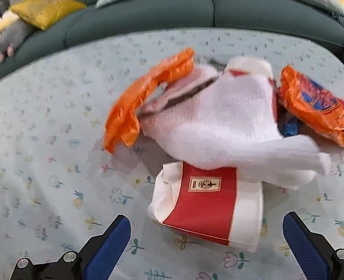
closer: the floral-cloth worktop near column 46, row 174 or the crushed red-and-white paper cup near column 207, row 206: crushed red-and-white paper cup
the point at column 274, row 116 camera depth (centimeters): 17.1
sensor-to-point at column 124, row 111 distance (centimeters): 17.1
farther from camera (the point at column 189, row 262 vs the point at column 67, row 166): point at column 67, row 166
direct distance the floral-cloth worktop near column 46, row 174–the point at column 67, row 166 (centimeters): 3.6
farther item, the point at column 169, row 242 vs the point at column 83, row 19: point at column 83, row 19
